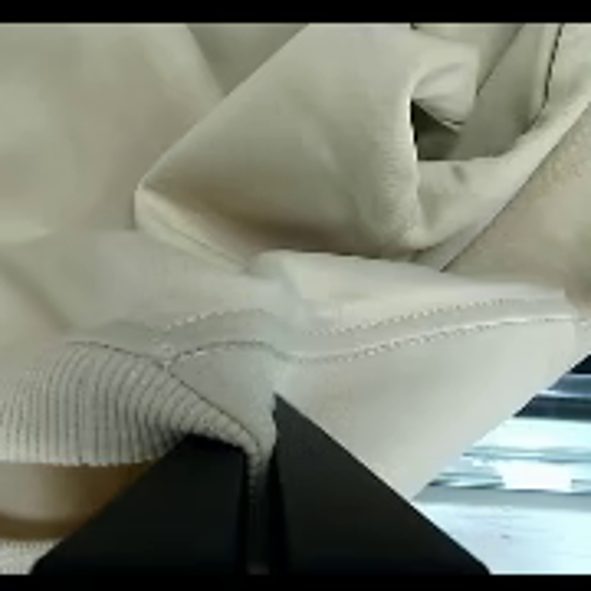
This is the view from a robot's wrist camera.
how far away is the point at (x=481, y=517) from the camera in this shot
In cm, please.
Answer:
38.1 cm
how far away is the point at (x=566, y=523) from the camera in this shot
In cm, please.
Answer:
38.1 cm
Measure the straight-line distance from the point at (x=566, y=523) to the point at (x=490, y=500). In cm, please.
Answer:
4.0 cm
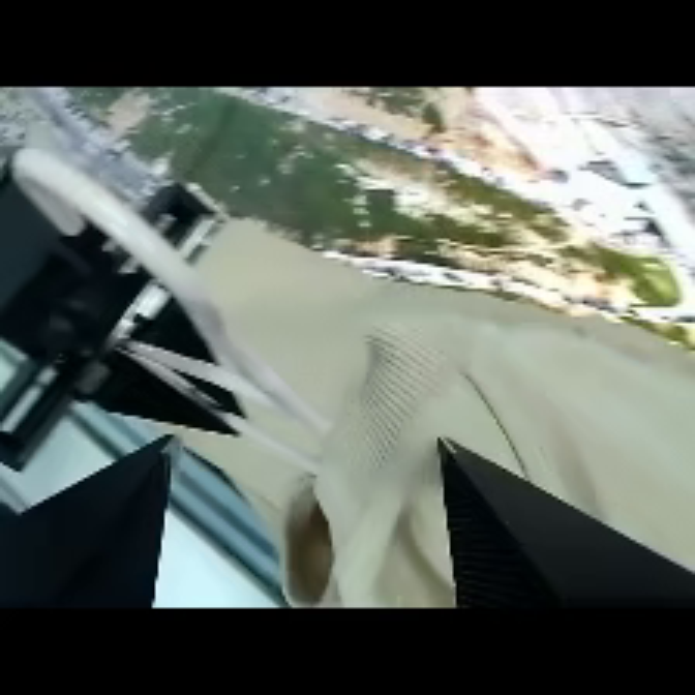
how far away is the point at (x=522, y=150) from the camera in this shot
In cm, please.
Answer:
48.6 cm
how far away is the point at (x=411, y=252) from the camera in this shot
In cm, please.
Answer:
50.8 cm
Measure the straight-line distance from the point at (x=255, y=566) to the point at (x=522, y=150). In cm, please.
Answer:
34.6 cm
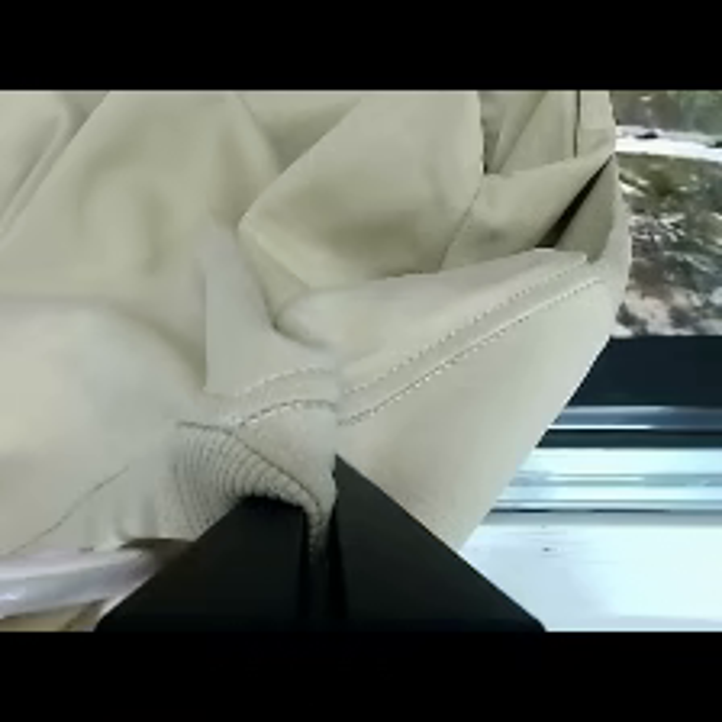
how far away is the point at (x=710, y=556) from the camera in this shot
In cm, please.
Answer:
43.7 cm
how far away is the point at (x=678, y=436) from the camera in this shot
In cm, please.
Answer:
42.1 cm
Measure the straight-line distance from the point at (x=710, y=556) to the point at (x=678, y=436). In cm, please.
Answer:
7.8 cm
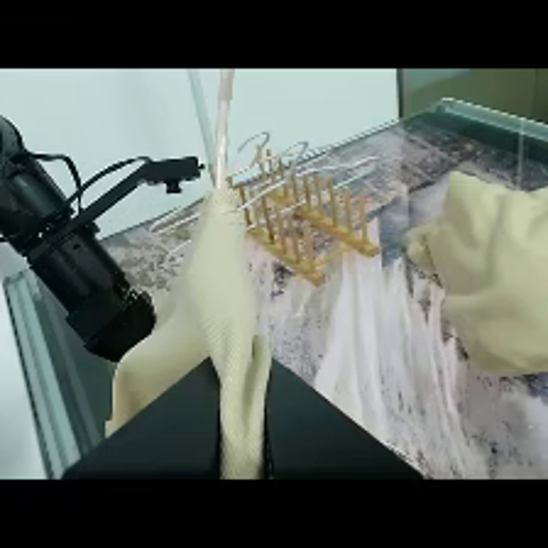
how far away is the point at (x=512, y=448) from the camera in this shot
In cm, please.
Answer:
56.1 cm
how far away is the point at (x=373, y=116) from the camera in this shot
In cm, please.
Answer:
127.9 cm
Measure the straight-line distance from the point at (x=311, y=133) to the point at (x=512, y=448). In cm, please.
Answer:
85.2 cm
